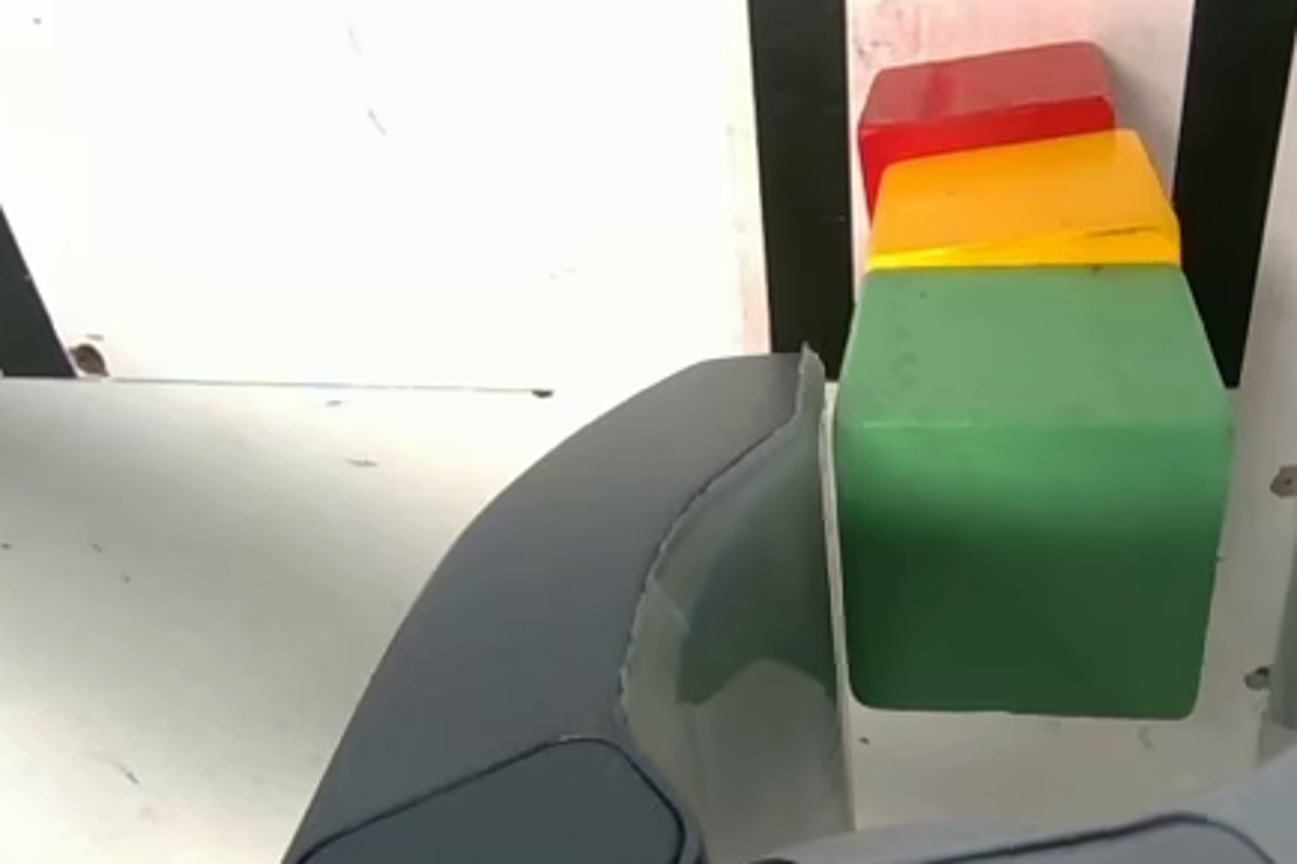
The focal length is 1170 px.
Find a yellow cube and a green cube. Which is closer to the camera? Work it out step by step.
Yellow cube: pixel (1074, 201), depth ~ 15.6 cm
Green cube: pixel (1035, 414), depth ~ 11.2 cm
Comparison: 11.2 < 15.6
Closer to the camera: green cube
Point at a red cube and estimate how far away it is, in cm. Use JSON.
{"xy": [1047, 91], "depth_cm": 18.4}
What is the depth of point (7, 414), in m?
0.286
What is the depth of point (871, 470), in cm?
11.4
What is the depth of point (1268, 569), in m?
0.264
